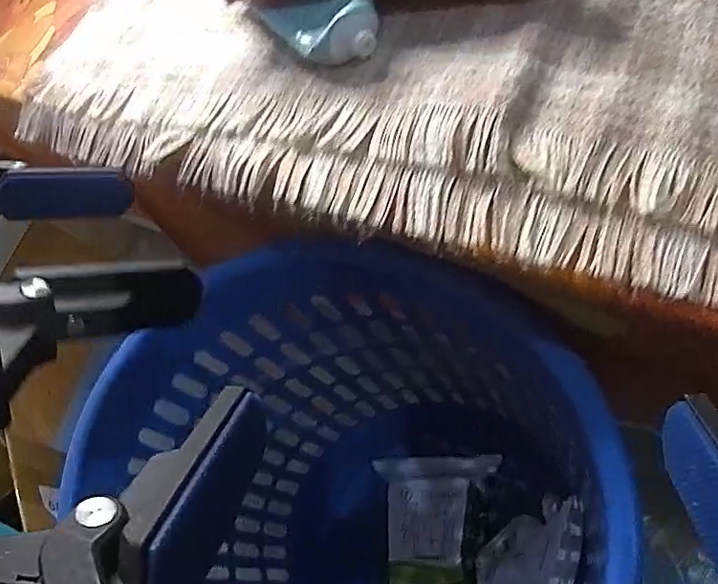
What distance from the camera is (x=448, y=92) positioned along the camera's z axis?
7.32 inches

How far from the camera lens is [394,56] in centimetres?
20.7

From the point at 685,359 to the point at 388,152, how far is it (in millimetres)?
114

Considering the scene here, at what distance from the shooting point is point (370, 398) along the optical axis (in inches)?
15.22

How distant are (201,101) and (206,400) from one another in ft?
0.516

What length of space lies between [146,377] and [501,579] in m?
0.245

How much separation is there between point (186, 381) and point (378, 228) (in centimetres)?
16.3

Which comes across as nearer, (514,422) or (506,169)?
(506,169)

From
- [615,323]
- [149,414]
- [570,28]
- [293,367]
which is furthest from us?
[293,367]

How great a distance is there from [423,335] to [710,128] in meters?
0.174

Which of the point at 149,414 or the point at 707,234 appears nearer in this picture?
the point at 707,234

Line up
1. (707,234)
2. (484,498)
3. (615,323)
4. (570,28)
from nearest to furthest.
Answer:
(707,234), (615,323), (570,28), (484,498)

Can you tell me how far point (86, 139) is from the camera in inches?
10.97

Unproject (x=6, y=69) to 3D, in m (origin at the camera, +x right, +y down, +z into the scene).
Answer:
(-0.301, -0.170, 0.399)

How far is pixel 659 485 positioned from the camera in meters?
0.352

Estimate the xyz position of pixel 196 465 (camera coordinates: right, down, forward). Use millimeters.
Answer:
(-27, 29, 92)

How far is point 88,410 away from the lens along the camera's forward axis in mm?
263

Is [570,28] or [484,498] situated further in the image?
[484,498]

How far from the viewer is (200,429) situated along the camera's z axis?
3.99 inches

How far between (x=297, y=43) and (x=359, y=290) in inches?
4.26

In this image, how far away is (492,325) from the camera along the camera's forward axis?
0.211 m

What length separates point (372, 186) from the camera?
186mm

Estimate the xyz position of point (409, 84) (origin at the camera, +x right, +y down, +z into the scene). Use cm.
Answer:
(1.7, -7.3, 19.8)
